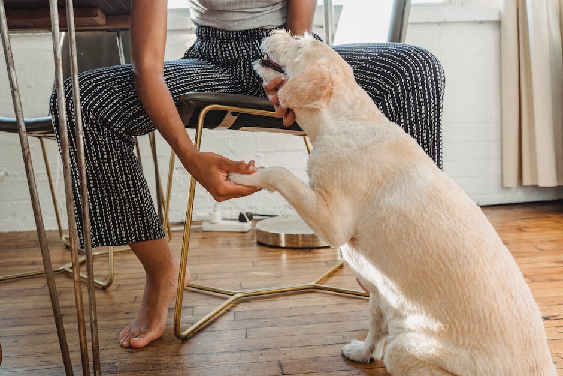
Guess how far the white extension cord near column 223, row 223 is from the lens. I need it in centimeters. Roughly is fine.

About 239 cm.

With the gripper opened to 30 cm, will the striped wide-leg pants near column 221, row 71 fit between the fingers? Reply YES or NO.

NO.

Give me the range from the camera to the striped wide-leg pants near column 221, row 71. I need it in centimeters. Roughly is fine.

About 149 cm.

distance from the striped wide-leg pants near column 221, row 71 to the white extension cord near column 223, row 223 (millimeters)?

About 963 mm.

